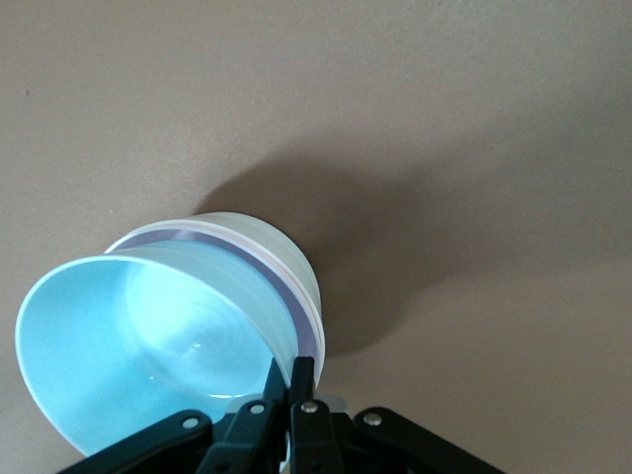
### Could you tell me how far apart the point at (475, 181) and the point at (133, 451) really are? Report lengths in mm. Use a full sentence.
The vector from the point at (475, 181) to the point at (133, 451) has a length of 167 mm.

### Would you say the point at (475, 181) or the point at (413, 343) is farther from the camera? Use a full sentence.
Between the point at (475, 181) and the point at (413, 343), the object deeper in the scene is the point at (413, 343).

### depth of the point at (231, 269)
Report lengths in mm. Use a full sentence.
Looking through the camera, the point at (231, 269) is about 138 mm away.

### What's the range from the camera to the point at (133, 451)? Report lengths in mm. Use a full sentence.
The camera is separated from the point at (133, 451) by 97 mm.

